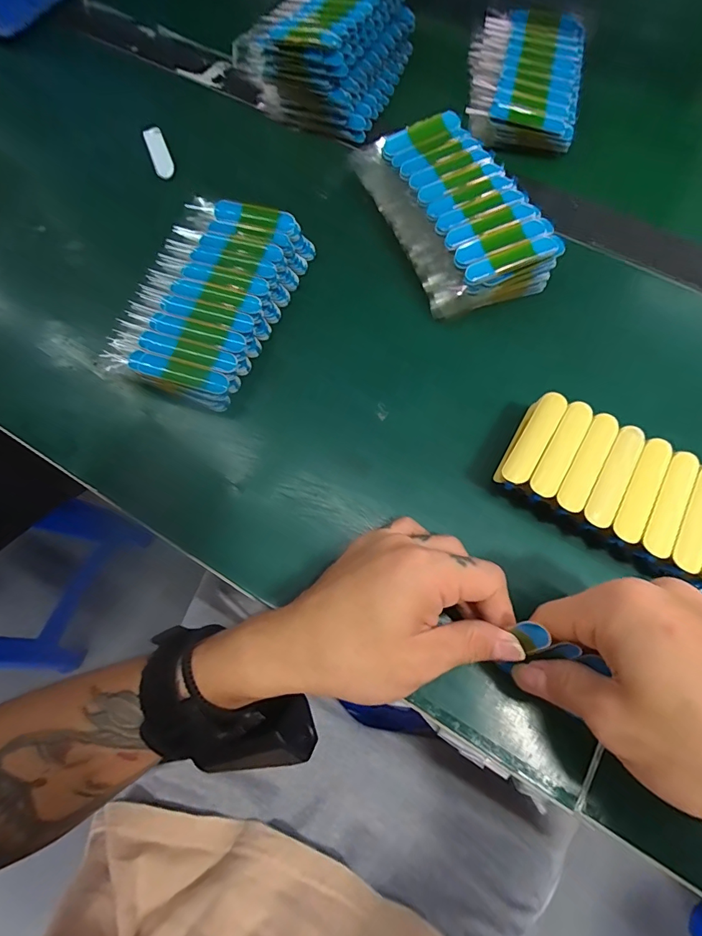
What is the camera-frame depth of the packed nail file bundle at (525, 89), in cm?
38.4
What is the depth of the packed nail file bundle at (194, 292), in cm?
31.5
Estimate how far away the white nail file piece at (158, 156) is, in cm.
37.0
